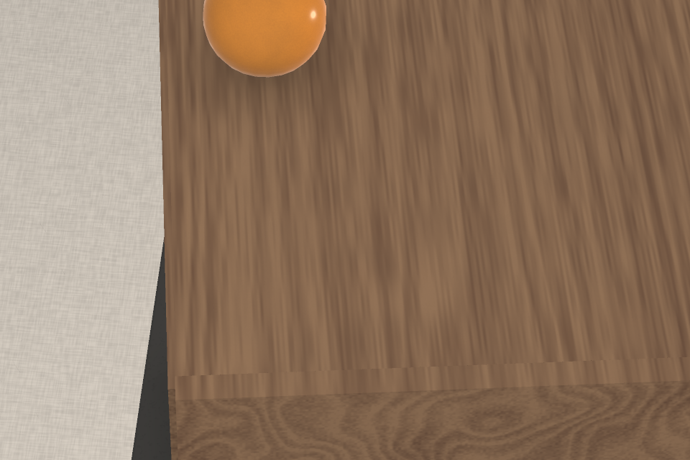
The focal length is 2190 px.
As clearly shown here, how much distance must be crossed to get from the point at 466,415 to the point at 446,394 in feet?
0.076

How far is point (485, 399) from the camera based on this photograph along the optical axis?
1.077 m

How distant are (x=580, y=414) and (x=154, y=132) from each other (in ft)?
6.354

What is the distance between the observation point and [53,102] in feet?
9.867

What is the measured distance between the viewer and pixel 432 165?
3.791 feet

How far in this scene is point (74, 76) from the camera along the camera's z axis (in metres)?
3.038

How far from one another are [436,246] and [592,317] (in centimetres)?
8.8

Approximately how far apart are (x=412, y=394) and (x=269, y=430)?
2.92 inches

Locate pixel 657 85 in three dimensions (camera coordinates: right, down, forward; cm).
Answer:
(17.0, -7.9, 119.6)

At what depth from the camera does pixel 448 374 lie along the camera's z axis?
3.522 feet

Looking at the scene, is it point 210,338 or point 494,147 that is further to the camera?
point 494,147

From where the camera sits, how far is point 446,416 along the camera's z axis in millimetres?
1087

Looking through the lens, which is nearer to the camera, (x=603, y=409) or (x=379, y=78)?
(x=603, y=409)

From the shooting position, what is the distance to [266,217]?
3.708 ft

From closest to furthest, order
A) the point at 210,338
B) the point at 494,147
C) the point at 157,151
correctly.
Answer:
the point at 210,338
the point at 494,147
the point at 157,151

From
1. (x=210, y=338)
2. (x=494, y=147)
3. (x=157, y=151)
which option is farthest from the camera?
(x=157, y=151)

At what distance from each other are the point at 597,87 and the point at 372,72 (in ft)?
0.403

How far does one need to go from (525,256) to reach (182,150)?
190mm

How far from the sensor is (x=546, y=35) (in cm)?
121.6

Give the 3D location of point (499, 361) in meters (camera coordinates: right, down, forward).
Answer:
(0.076, 0.065, 1.080)

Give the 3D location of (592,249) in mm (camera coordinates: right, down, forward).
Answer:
(127, 10, 1125)

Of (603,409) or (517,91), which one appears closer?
(603,409)

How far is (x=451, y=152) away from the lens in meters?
1.162
